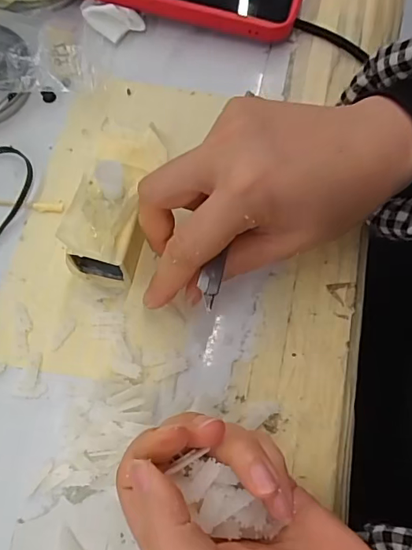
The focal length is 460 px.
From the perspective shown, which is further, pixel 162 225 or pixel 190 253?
pixel 162 225

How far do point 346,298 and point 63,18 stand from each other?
26.5cm

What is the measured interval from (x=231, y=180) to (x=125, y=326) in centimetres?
10.1

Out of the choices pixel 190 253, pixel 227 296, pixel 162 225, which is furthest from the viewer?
pixel 227 296

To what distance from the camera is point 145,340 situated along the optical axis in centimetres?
24.4

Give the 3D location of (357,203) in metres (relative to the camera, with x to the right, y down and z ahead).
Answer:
(0.069, -0.031, 0.217)

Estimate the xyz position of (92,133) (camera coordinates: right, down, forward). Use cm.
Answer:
(-6.2, -7.5, 25.5)

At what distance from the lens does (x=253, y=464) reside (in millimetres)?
169

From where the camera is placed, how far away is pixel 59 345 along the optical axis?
24.2cm

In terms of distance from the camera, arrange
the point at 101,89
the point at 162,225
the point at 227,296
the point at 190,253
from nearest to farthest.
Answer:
the point at 190,253 → the point at 162,225 → the point at 227,296 → the point at 101,89

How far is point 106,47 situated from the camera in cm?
31.6

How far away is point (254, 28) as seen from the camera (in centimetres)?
30.9

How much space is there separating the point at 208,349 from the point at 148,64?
0.197 meters

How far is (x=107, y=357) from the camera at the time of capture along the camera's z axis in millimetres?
238

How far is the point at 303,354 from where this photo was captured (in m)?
0.245

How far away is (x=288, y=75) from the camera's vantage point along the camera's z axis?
0.317 metres

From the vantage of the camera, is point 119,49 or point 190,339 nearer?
point 190,339

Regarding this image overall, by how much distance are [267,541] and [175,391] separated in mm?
84

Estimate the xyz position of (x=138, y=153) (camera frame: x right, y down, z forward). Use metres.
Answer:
(-0.037, -0.063, 0.251)

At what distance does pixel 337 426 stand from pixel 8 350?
179 mm

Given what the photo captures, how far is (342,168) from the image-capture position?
20.6 centimetres

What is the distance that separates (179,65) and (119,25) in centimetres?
4.7
